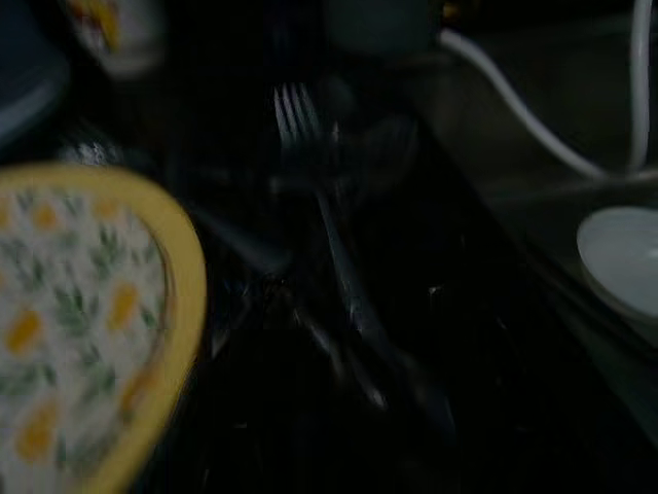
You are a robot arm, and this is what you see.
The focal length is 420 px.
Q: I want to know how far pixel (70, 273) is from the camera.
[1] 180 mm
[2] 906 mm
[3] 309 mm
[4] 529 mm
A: [1] 180 mm
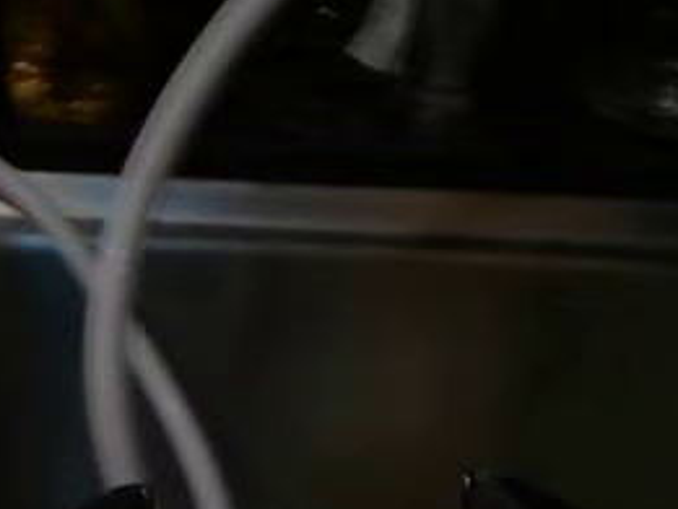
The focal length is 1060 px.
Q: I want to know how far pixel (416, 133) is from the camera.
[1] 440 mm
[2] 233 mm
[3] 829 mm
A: [1] 440 mm
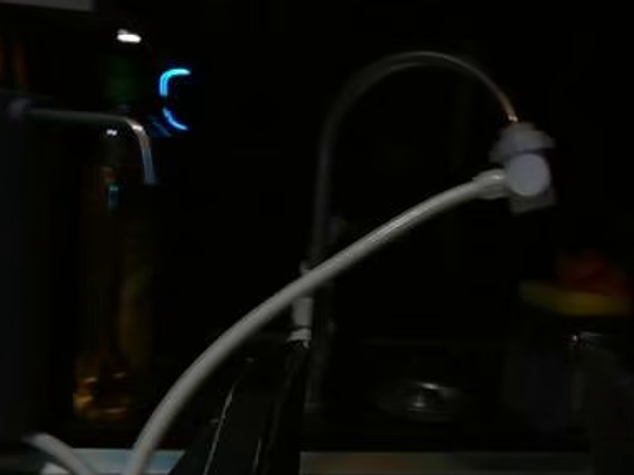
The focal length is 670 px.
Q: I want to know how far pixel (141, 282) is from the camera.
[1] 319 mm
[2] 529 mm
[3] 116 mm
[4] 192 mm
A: [2] 529 mm
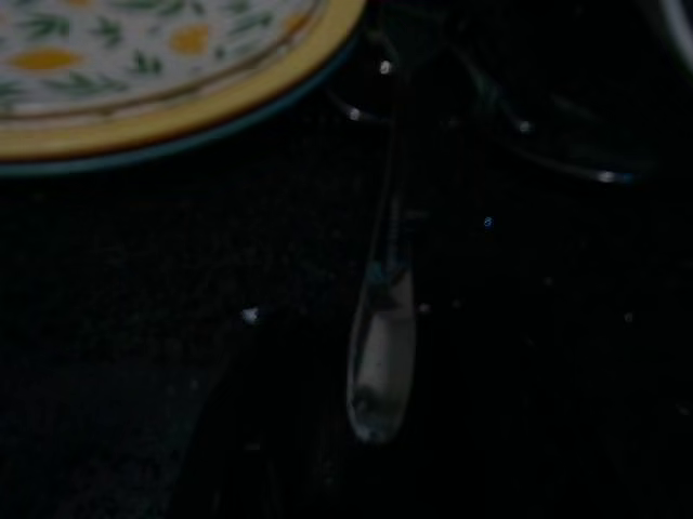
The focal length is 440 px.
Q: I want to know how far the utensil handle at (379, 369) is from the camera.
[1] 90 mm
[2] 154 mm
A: [1] 90 mm
